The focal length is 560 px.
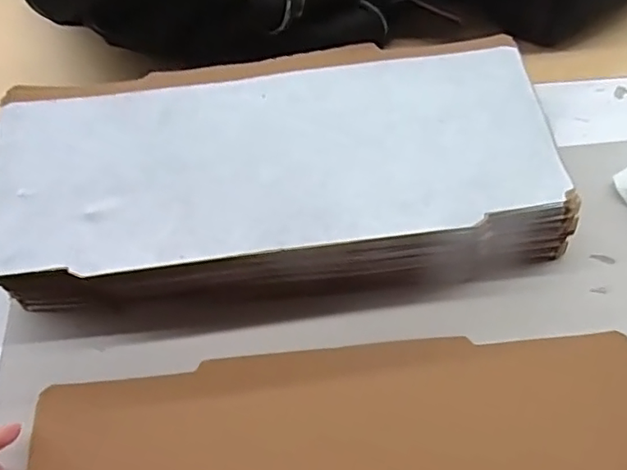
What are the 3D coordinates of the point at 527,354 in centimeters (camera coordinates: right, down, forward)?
(15.5, 8.7, 39.3)

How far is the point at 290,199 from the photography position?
41.4cm

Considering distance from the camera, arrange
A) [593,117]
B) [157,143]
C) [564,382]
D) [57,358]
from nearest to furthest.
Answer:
[564,382] < [57,358] < [157,143] < [593,117]

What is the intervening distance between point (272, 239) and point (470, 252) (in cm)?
14.6

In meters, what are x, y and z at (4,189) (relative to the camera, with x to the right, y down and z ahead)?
(-0.231, -0.032, 0.432)

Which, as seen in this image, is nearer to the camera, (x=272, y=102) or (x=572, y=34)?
(x=272, y=102)

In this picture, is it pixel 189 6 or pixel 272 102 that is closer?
pixel 272 102

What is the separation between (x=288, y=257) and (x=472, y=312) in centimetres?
14.5

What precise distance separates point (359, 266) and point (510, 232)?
0.11 m

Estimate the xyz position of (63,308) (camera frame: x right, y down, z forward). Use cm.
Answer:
(-19.5, 6.0, 44.1)

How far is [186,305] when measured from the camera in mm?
426

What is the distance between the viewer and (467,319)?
41.4 centimetres

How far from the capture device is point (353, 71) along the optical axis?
0.48 metres

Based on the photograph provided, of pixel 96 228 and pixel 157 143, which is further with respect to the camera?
pixel 157 143

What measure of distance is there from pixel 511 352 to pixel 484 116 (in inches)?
7.23

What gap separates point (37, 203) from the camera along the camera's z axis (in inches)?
16.90

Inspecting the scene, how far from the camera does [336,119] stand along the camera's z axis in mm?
448

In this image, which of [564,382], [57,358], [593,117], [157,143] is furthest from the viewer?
[593,117]

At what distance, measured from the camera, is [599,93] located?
53.4cm

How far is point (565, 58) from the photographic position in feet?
1.87

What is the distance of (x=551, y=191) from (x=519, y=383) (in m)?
0.14

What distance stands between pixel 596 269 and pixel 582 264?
0.01 meters

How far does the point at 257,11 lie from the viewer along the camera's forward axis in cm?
53.0
